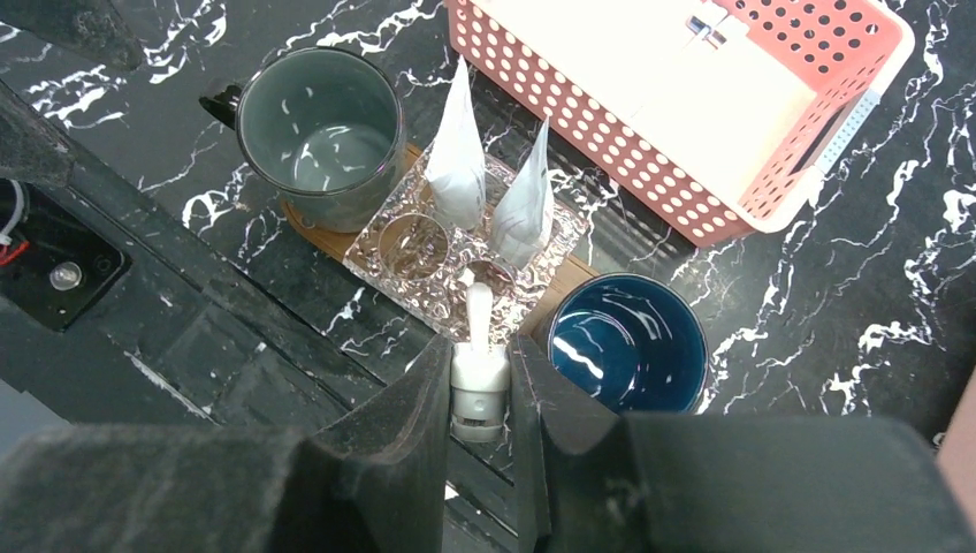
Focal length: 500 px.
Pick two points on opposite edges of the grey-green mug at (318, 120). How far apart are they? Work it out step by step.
Real size ≈ 9.7 cm
Endpoints: (268, 65), (387, 196)
Size in the image = √((387 - 268)² + (196 - 65)²) = 177 px
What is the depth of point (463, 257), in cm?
27.4
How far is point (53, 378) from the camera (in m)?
0.339
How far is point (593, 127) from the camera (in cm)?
36.2
